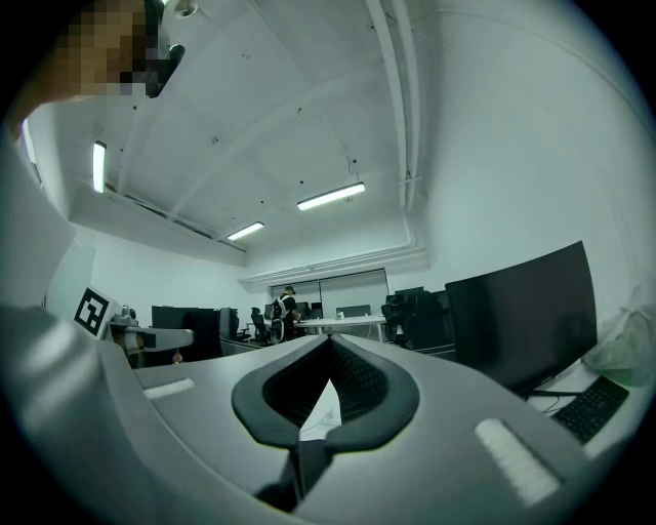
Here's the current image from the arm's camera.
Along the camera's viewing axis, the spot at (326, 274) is 403.1 cm out.
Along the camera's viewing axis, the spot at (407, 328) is 100.9 cm out.
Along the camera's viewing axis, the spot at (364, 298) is 362.1 cm out.
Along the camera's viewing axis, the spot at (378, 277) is 357.4 cm out.
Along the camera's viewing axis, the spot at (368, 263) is 351.2 cm out.
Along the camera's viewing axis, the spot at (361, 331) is 331.3 cm out.
